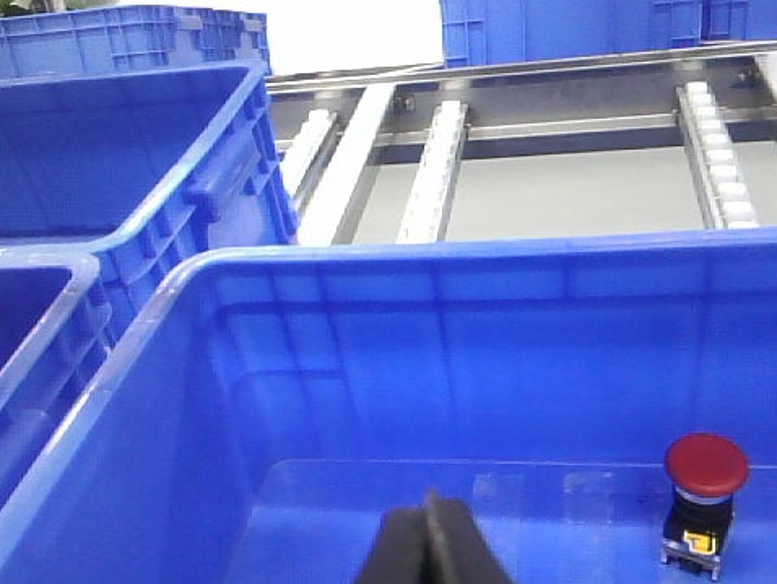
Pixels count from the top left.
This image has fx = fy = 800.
1. In this image, how far are the gripper's fingertips from the red button at pixel [706, 462] in mm? Roughly is fine. Format: JSON
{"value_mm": 317}
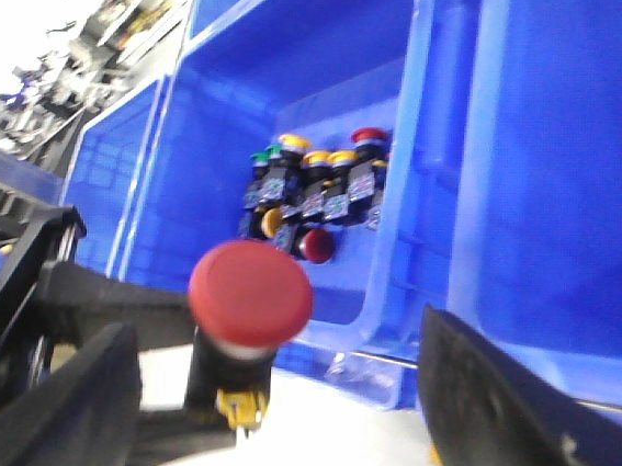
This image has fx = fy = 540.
2. In this image, how far are the gripper's fingertips from the blue crate at pixel [538, 260] in mm? Roughly is fine. Format: JSON
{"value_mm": 198}
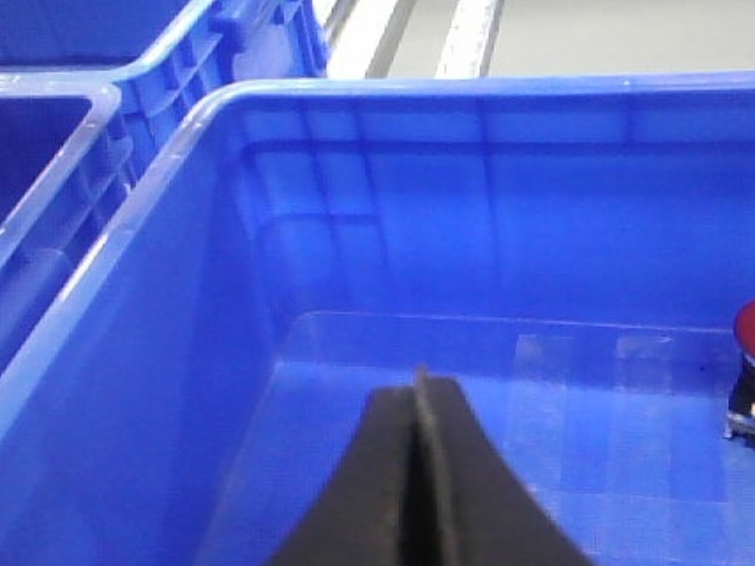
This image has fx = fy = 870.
3. In this image, how far are the gripper's fingertips from the blue crate at pixel [554, 240] in mm? Roughly is fine. Format: JSON
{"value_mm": 359}
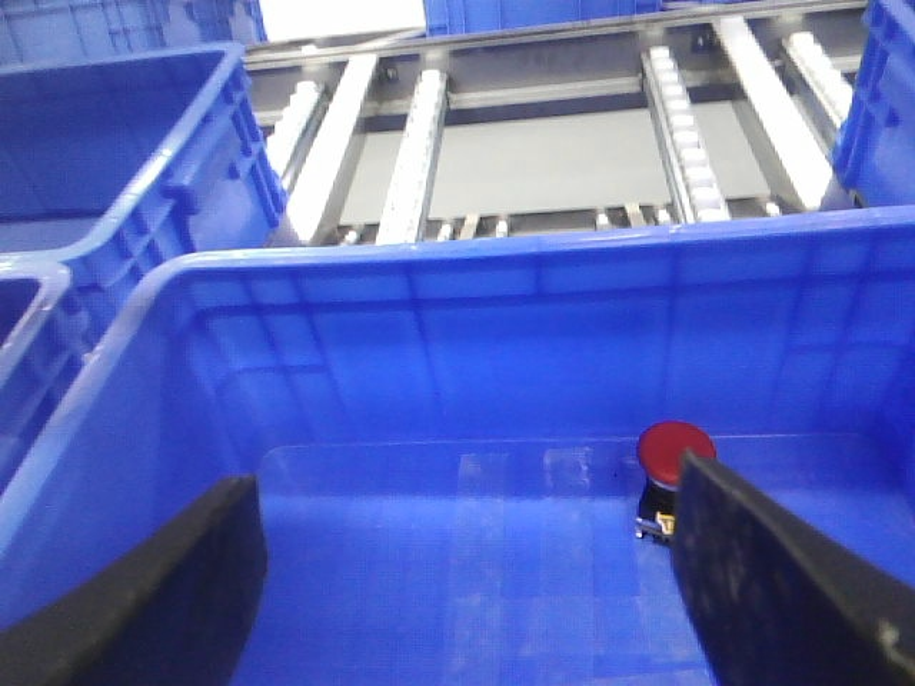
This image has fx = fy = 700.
4. In this image, how far are the gripper's fingertips from the red button at pixel [665, 442] in mm? Roughly is fine. Format: JSON
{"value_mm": 275}
